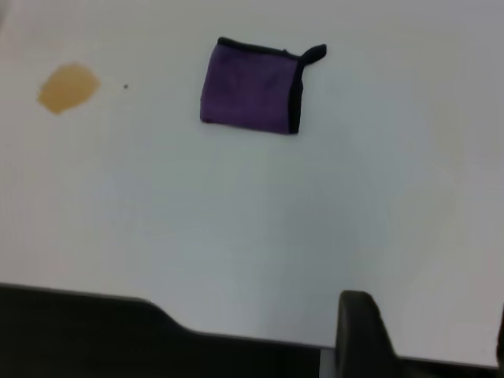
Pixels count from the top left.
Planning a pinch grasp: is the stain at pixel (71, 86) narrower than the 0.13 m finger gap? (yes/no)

yes

